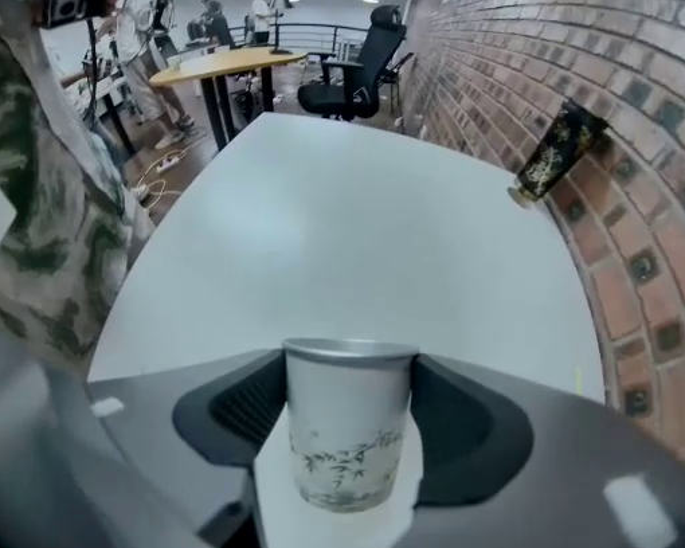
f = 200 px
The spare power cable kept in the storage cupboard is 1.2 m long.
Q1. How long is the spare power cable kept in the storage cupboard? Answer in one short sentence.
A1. The spare power cable is 1.2 m long.

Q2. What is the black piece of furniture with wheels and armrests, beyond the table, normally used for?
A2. It is normally used for sitting on, such as when working at a desk.

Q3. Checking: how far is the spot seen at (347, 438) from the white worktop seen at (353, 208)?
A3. Just about 0.211 m.

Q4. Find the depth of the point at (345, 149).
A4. It's roughly 0.280 m from the lens.

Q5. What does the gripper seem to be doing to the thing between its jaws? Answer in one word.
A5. Grasping

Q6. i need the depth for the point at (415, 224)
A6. I'd say 0.226 m.

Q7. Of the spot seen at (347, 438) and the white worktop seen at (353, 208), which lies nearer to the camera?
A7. It's the spot seen at (347, 438).

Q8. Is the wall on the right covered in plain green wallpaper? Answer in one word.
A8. No

